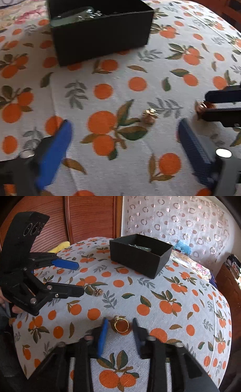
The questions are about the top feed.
is the camera less than 5.9 centimetres away from the spot at pixel (81, 131) no
I need to know which of the spot at pixel (5, 177) and the spot at pixel (128, 171) is farther from the camera. the spot at pixel (128, 171)
Please give distance of the spot at pixel (5, 177) from the spot at pixel (10, 41). 23.8 centimetres
At what distance from the camera does the spot at pixel (62, 67) appear? 18.6 centimetres
The spot at pixel (62, 67) is how far from the spot at pixel (139, 134)? 12.1 centimetres
The spot at pixel (139, 134) is how far from the camera? 14.5 centimetres
What distance is the spot at pixel (10, 41) from the camera at? 21.1 centimetres
